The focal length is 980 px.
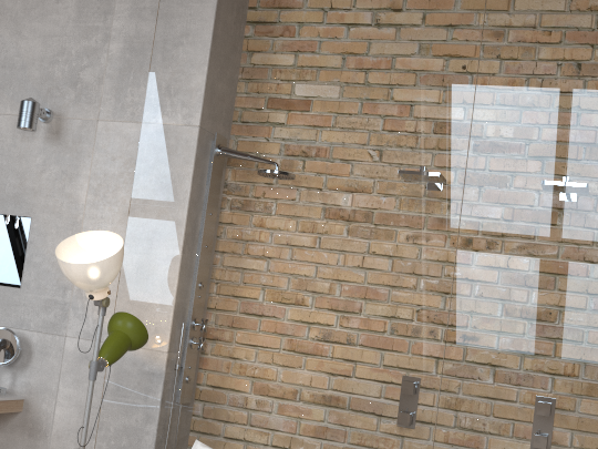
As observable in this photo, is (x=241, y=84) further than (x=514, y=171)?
Yes

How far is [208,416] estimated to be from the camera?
4.00 m

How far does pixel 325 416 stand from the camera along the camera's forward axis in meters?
3.86

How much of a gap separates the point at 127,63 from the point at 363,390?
7.29 ft

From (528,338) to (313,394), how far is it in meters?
0.85

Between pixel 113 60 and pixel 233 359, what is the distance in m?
1.90

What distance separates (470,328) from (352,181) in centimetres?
74

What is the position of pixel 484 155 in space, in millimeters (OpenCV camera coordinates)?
(704, -261, 3823)

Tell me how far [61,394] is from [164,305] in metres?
1.14

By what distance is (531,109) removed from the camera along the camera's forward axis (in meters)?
3.80

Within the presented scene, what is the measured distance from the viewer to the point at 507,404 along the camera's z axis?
12.1 feet

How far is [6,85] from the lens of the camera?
17.2 ft

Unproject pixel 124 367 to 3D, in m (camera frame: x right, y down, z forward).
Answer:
(-0.74, 0.61, 4.13)

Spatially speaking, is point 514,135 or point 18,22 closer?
point 514,135

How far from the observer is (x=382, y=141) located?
395 cm

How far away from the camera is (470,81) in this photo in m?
3.88

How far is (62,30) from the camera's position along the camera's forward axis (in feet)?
17.0

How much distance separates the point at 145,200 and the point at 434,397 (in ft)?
4.82

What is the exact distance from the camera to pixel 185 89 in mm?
4225

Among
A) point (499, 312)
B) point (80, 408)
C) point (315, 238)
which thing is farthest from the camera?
point (80, 408)

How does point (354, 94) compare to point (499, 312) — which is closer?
point (499, 312)

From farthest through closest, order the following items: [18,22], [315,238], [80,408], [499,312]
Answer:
[18,22]
[80,408]
[315,238]
[499,312]

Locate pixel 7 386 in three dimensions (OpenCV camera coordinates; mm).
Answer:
(-1517, 841, 4997)
